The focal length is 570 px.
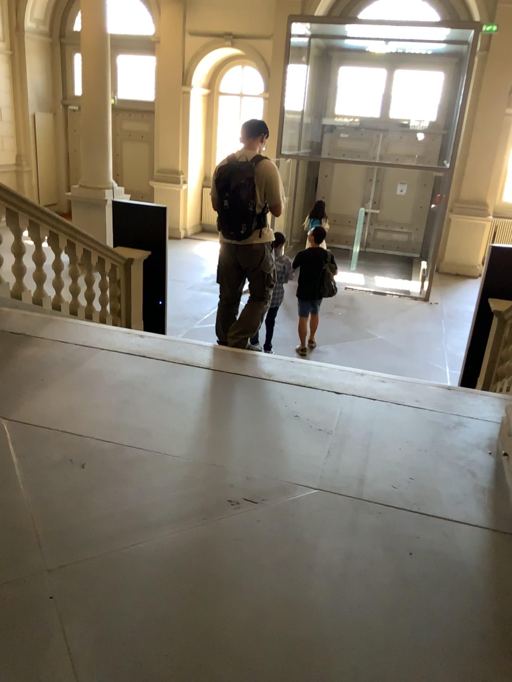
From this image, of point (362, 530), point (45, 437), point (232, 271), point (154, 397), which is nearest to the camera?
point (362, 530)

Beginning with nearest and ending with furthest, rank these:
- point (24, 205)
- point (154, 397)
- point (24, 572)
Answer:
point (24, 572) → point (154, 397) → point (24, 205)

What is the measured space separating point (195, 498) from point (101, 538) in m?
0.43

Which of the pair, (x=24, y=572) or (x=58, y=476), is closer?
(x=24, y=572)

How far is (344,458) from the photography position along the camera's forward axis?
2775 millimetres

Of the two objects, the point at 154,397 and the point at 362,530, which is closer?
the point at 362,530

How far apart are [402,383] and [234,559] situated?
1904 millimetres

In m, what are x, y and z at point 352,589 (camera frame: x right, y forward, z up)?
(0.34, 1.98, -0.89)

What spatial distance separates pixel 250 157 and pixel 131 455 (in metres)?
2.18

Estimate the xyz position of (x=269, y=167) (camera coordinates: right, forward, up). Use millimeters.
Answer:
(100, 3924, 1150)

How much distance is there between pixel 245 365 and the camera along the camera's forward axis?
3.73 m

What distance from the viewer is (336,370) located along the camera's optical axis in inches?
147

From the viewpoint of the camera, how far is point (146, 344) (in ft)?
12.8

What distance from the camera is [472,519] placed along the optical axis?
93.4 inches

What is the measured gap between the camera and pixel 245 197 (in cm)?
381

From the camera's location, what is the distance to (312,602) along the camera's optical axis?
1909 millimetres

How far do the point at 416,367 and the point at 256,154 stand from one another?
220 centimetres

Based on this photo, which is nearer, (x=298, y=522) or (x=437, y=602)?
(x=437, y=602)

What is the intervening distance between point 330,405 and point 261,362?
668 mm

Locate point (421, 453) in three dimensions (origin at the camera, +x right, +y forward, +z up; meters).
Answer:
(0.84, 2.86, -0.60)

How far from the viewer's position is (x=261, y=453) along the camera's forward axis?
9.10ft

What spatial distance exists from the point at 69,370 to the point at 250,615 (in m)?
2.09

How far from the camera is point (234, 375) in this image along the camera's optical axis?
3.59 metres
